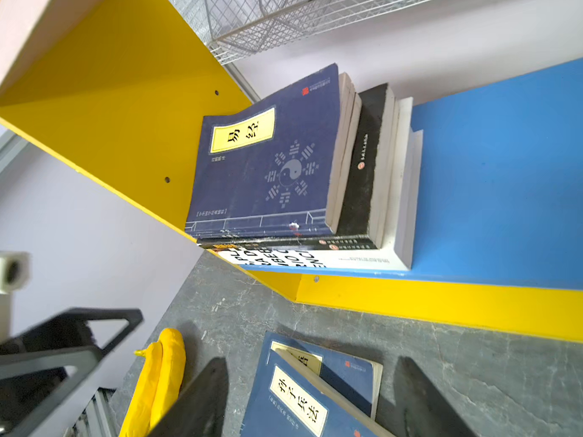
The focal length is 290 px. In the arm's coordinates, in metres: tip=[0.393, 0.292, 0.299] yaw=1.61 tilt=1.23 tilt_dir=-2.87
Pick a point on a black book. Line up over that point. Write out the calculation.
Black book: at (363, 214)
Where the gripper would land: (424, 418)
Gap right in the picture ≈ 0.003 m
Gap up in the picture ≈ 0.112 m
Picture right, in the arm's axes = (cos(yaw), sin(yaw)) = (cos(1.61), sin(1.61)) = (-0.039, 0.999)
Picture up, in the arm's axes = (-sin(yaw), cos(yaw)) = (-0.999, -0.039)
Move = gap right × picture right + gap up × picture up = 0.003 × (-0.039, 0.999) + 0.112 × (-0.999, -0.039) = (-0.112, -0.001) m
New position = tip + move = (0.393, 0.292) + (-0.112, -0.001) = (0.281, 0.291) m
Distance to move = √((-0.112)² + (-0.001)²) = 0.112 m
Lined up before the move (within 0.02 m)? 0.112 ≥ 0.02, so no
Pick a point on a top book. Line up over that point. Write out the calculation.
Top book: at (272, 152)
Where the gripper would land: (424, 418)
Gap right in the picture ≈ -0.065 m
Gap up in the picture ≈ 0.193 m
Picture right, in the arm's axes = (cos(yaw), sin(yaw)) = (cos(1.61), sin(1.61)) = (-0.039, 0.999)
Picture up, in the arm's axes = (-sin(yaw), cos(yaw)) = (-0.999, -0.039)
Move = gap right × picture right + gap up × picture up = -0.065 × (-0.039, 0.999) + 0.193 × (-0.999, -0.039) = (-0.190, -0.072) m
New position = tip + move = (0.393, 0.292) + (-0.190, -0.072) = (0.203, 0.220) m
Distance to move = √((-0.190)² + (-0.072)²) = 0.203 m
Lined up before the move (within 0.02 m)? 0.203 ≥ 0.02, so no
